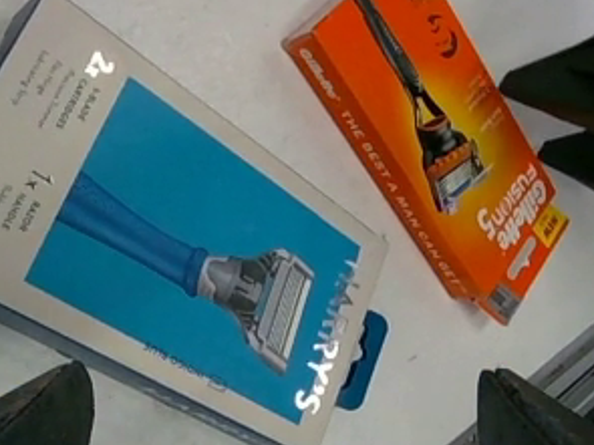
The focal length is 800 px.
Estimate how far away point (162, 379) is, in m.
0.303
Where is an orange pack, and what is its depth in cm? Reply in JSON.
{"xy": [391, 63], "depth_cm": 40.7}
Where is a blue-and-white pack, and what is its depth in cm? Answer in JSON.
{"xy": [91, 208], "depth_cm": 29.0}
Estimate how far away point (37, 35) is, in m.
0.281
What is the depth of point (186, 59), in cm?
35.9
